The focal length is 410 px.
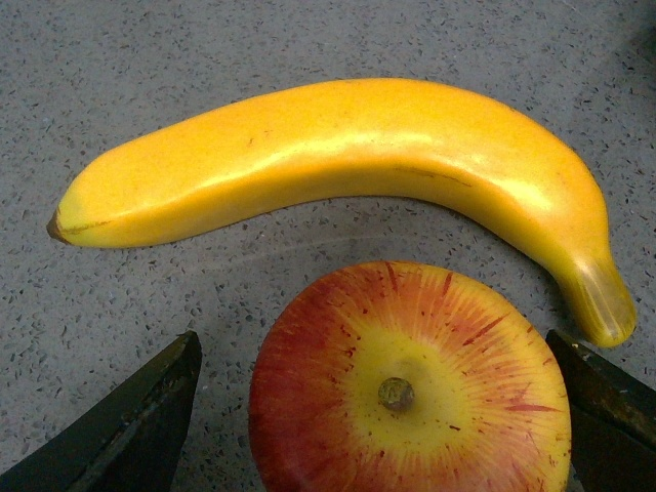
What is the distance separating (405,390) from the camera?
7.6 cm

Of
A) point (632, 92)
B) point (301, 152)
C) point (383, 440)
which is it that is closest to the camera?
point (383, 440)

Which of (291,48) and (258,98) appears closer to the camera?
(258,98)

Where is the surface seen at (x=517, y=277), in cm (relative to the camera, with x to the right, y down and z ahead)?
(6.7, 0.9, 14.5)

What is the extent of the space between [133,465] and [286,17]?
0.200 m

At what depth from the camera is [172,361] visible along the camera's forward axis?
84 mm

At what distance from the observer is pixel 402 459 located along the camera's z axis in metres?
0.071

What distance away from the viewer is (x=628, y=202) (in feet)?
0.510

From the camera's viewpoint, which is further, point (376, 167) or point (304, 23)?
point (304, 23)

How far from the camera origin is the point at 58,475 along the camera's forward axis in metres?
0.059

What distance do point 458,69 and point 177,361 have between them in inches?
6.69

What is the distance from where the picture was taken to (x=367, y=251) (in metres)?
0.151

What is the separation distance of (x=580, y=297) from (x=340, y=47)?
0.146m

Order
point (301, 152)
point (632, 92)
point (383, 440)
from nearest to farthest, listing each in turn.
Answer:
point (383, 440), point (301, 152), point (632, 92)

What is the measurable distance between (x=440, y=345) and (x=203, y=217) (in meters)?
0.092

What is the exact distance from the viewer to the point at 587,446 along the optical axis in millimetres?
81

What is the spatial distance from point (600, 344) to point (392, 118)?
3.76 inches

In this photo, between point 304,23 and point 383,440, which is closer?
point 383,440

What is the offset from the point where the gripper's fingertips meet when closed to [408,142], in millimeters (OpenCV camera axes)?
(17, -56, 27)

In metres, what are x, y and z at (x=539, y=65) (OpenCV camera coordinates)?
(0.096, -0.084, 0.183)

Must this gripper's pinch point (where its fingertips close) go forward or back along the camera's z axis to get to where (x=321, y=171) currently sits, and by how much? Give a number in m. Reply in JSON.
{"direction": "forward", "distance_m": 0.030}

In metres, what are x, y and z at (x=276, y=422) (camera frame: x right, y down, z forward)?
(-0.010, 0.032, 0.076)

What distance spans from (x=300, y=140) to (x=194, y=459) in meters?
0.106

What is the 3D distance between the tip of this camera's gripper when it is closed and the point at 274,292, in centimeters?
5.3

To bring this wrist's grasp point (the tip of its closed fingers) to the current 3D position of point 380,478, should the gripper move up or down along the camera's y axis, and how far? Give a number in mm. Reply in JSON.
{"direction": "down", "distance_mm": 18}

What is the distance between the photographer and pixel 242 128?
0.131 metres

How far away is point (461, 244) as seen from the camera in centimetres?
15.1
